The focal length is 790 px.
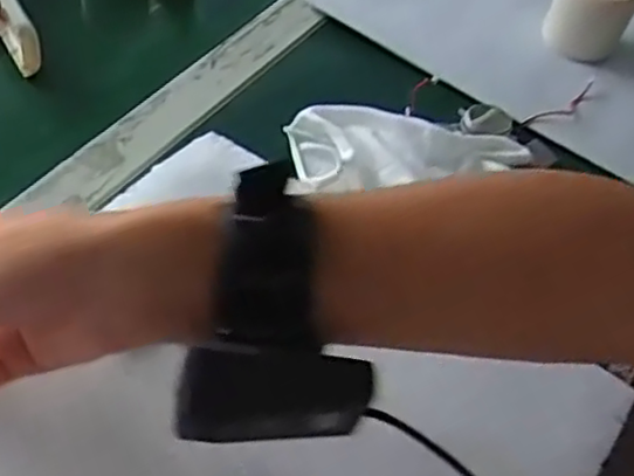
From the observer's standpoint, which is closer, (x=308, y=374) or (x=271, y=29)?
(x=308, y=374)

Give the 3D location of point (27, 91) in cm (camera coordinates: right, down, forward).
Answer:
(-19.8, -10.0, 52.2)

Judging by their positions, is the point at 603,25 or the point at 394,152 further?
the point at 603,25

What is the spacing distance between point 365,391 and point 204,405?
60mm

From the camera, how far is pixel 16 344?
0.32 metres

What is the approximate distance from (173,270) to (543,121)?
360 mm

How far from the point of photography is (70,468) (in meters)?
0.33

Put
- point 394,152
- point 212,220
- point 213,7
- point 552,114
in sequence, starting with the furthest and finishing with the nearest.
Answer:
point 213,7
point 552,114
point 394,152
point 212,220

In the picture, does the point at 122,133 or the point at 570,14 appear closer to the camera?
the point at 122,133

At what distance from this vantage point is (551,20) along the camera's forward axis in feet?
2.00

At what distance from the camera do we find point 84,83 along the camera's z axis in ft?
1.73

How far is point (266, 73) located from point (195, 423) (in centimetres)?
34.9

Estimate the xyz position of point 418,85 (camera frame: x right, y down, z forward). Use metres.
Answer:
(0.070, -0.107, 0.561)

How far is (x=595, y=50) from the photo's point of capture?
2.032 ft

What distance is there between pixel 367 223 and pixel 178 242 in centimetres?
7.0

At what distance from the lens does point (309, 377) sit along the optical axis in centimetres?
28.5

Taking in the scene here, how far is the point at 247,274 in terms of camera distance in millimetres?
280

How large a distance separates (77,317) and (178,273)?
4.5cm

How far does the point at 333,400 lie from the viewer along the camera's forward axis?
0.29m

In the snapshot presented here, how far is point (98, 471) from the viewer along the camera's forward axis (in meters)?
0.33

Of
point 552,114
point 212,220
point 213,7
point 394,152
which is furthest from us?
point 213,7

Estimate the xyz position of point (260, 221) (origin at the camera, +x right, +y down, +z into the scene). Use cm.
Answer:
(-2.1, -0.6, 28.2)

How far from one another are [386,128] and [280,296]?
0.763ft
